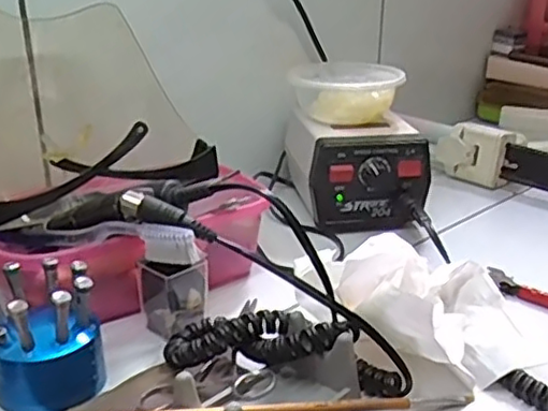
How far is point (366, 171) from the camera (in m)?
0.579
